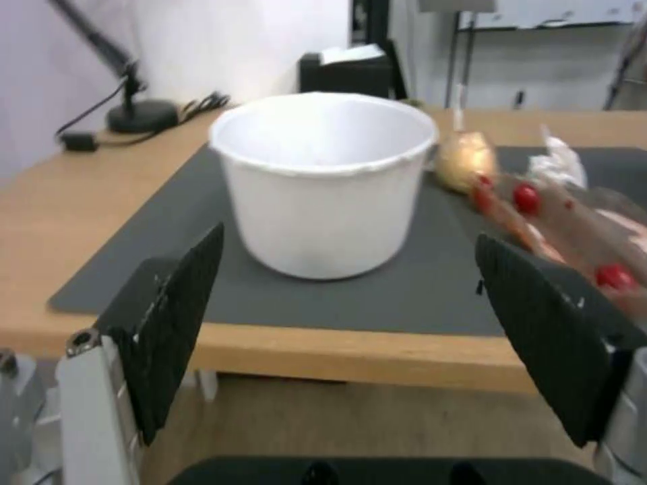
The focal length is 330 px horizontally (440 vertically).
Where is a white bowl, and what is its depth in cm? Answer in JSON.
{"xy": [313, 176], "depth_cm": 26.0}
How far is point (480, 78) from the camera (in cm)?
293.4
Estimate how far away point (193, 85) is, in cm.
85.8
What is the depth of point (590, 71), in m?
2.848
